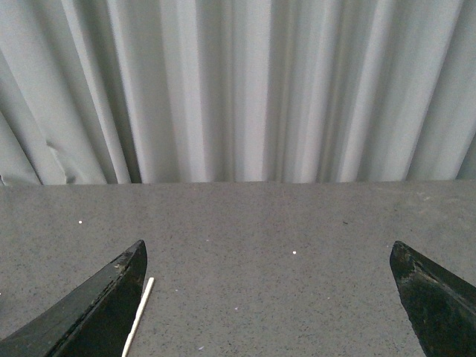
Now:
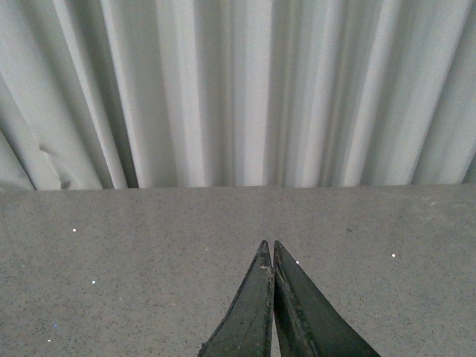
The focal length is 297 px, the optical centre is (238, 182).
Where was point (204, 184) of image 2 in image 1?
[205, 179]
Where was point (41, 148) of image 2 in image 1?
[48, 144]
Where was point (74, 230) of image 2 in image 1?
[80, 222]
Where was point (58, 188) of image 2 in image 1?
[64, 183]
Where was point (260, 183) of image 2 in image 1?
[260, 178]
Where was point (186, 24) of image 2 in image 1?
[188, 24]
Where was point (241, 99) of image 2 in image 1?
[241, 96]
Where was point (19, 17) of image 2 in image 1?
[30, 17]
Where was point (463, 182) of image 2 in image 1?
[457, 178]
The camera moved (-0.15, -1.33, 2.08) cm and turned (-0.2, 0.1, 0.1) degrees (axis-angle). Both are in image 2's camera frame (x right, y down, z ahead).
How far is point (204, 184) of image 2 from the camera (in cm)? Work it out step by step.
Match in image 1: (205, 179)
Lens distortion: small
With the camera's turn undone = (205, 179) rotated by (0.2, -0.1, -0.1) degrees = (204, 178)
Shift in y = 178 − 184 = -6 px, too small to triangulate
Estimated depth ≈ 69.4 cm
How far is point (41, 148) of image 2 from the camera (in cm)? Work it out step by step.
Match in image 1: (48, 144)
Lens distortion: small
With the camera's turn undone = (48, 144) rotated by (0.2, -0.1, -0.1) degrees = (47, 143)
Shift in x = 47 − 41 = 6 px, too small to triangulate
Estimated depth ≈ 61.6 cm
